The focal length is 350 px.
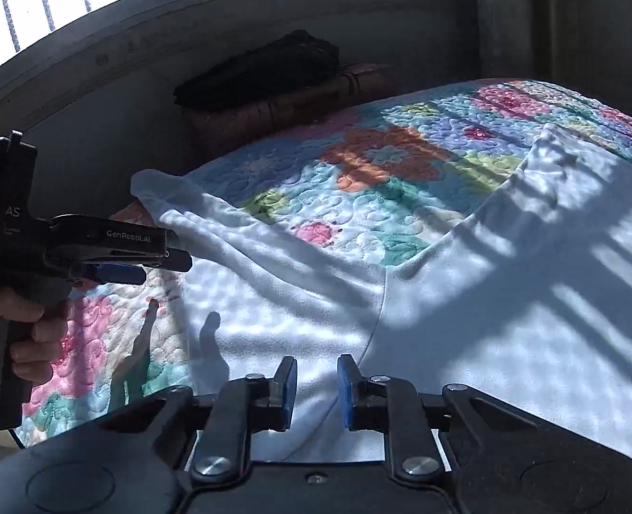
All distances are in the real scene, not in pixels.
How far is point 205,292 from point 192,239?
7.8 cm

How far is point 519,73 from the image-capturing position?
84.6cm

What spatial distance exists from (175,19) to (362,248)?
737 mm

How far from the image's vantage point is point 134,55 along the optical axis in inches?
24.89

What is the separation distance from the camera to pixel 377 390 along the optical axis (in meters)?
0.10

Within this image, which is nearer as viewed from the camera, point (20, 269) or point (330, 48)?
point (20, 269)

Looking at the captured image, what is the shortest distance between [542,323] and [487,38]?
1.05 m

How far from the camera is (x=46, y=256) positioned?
0.18 metres

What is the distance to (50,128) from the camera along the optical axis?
1.969 feet

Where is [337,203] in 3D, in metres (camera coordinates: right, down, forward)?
(0.023, -0.058, 0.383)

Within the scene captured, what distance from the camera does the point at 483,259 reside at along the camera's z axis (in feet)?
0.90

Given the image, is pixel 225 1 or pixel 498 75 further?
pixel 498 75

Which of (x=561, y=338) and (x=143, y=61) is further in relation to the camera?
(x=143, y=61)

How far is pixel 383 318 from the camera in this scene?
251mm

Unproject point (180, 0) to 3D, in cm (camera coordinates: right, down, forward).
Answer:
(-31.4, -61.3, 61.8)

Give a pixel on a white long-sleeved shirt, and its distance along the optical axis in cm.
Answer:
(531, 312), 22.6 cm

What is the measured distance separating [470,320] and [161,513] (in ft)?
0.78

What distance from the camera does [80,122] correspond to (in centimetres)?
63.3

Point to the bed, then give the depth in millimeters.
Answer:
(414,156), 437 millimeters

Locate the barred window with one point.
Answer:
[61,0]
